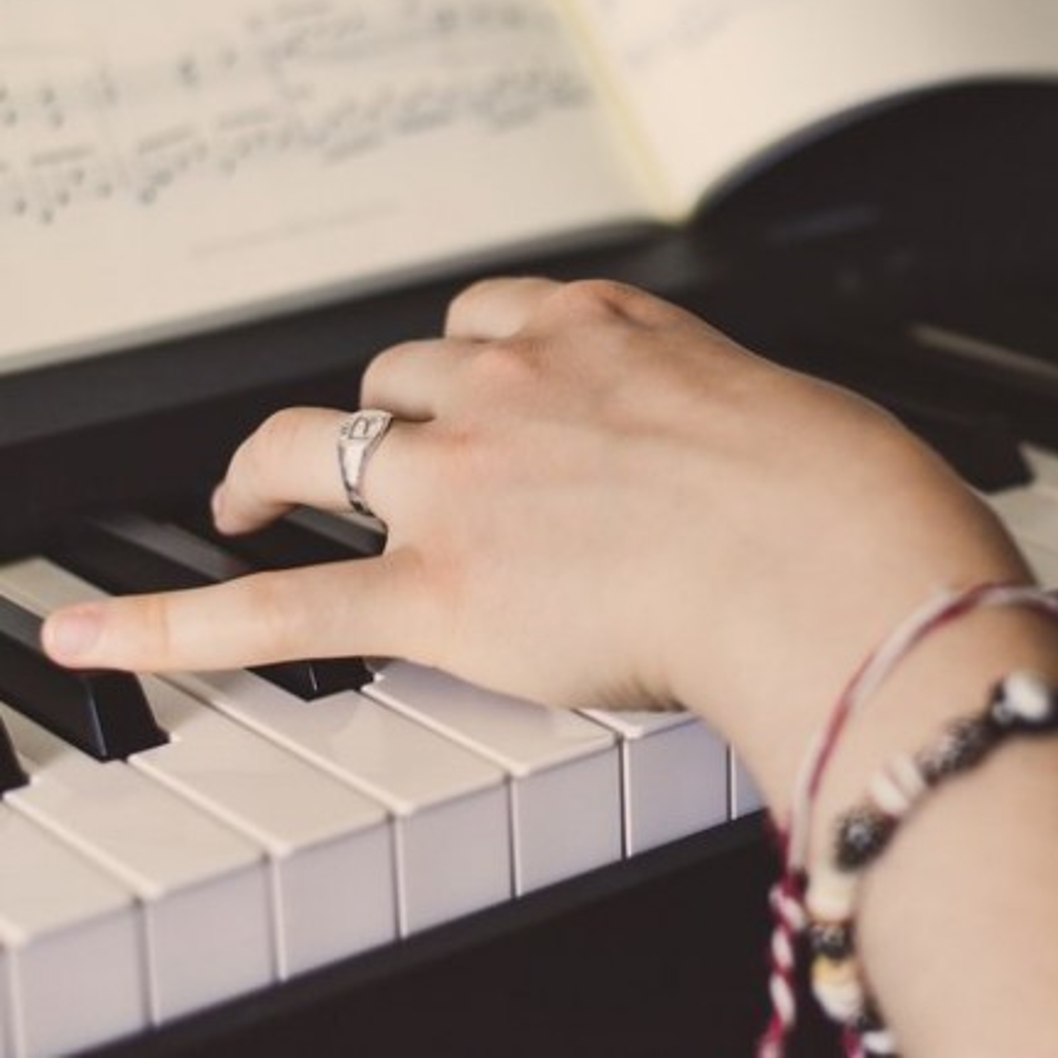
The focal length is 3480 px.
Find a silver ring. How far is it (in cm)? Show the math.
Location: (359, 452)
Opposite edges: (349, 506), (366, 411)
Size in the image = √((366 - 349)² + (506 - 411)²) = 97 px
Actual size ≈ 1.7 cm
Depth = focal length · actual size / size in the image = 3480 · 1.7 / 97 = 61.0 cm
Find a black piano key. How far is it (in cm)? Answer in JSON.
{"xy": [975, 386], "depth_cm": 77.3}
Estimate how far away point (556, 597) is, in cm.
60.1
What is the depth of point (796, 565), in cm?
59.1
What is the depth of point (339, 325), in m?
0.732
